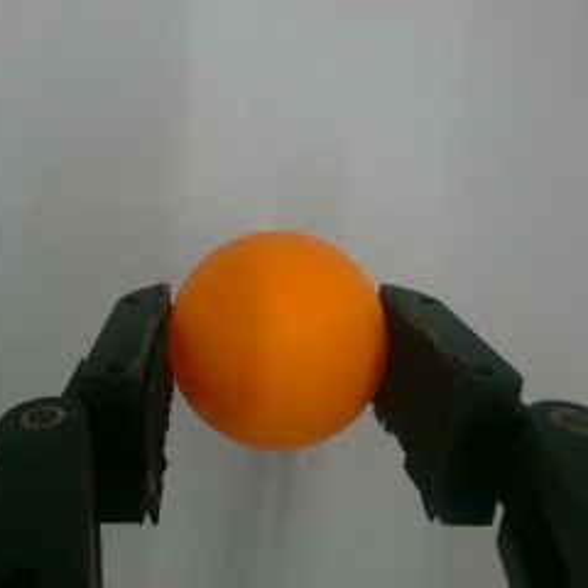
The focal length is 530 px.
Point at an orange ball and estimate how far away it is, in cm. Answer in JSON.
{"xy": [275, 349], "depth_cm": 7.7}
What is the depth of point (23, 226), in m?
0.17
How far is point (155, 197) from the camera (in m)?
0.16
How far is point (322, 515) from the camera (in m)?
0.15
